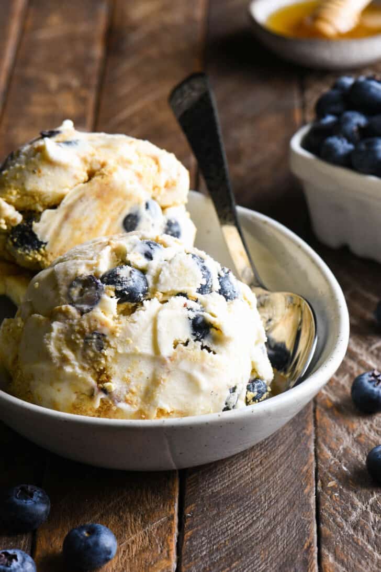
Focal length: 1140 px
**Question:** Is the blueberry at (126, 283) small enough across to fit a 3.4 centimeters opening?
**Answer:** Yes

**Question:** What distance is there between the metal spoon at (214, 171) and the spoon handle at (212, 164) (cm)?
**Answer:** 0.5 centimeters

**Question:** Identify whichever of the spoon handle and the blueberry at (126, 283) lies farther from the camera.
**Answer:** The spoon handle

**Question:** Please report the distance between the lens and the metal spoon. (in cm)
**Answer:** 45.2 centimeters

